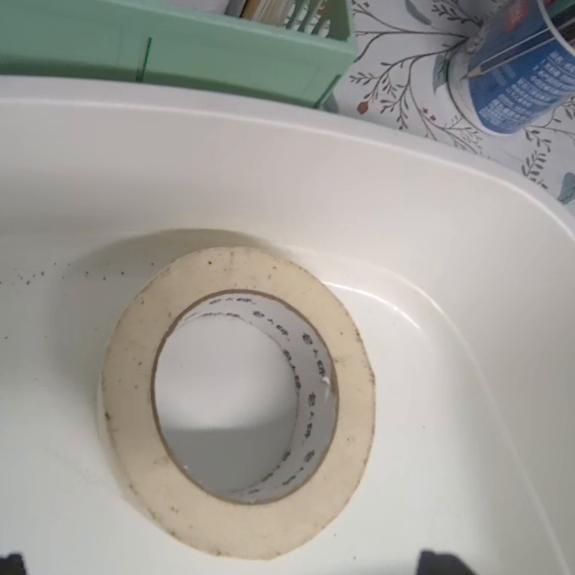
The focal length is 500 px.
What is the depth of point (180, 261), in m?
0.207
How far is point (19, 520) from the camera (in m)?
0.199
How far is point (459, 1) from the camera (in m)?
0.361
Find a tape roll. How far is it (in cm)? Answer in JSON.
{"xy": [267, 516], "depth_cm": 19.1}
